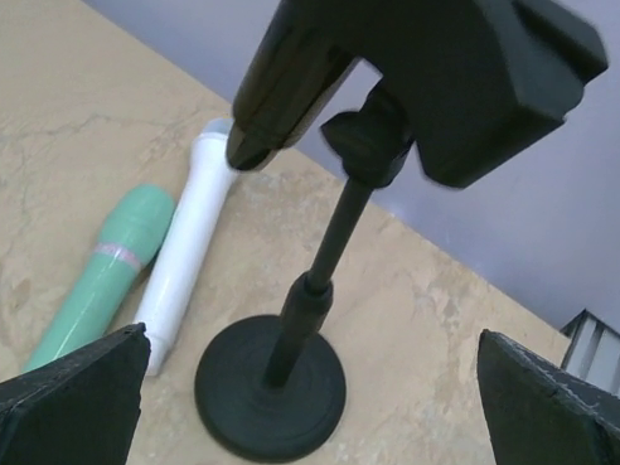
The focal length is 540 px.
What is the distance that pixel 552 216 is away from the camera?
0.457 m

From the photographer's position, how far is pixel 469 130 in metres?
0.137

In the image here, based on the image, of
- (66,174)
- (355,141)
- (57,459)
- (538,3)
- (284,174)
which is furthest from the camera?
(284,174)

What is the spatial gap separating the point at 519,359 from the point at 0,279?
396 millimetres

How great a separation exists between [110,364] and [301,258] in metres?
0.350

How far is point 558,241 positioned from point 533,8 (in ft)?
1.237

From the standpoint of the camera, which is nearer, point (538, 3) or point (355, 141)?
point (538, 3)

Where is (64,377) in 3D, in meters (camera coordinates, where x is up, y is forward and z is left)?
(-0.028, 0.104, 0.046)

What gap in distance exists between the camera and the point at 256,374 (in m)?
0.383

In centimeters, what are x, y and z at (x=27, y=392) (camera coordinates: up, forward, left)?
(-2.8, 9.6, 4.9)

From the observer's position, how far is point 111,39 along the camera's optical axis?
1.917 feet

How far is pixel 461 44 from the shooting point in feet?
0.437

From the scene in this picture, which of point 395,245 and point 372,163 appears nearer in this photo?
point 372,163

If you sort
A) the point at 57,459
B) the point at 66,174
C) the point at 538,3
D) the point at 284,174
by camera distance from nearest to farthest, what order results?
the point at 57,459 → the point at 538,3 → the point at 66,174 → the point at 284,174

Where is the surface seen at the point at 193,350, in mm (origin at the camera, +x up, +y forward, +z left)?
(-88, 401, 85)

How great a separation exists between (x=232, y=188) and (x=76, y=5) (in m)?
0.292

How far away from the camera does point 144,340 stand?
0.484 feet

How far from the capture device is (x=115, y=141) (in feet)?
1.651

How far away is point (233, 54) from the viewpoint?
56.6 centimetres

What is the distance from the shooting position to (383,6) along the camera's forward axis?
0.144 metres

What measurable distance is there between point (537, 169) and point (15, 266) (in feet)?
1.363

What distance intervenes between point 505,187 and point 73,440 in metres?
0.430
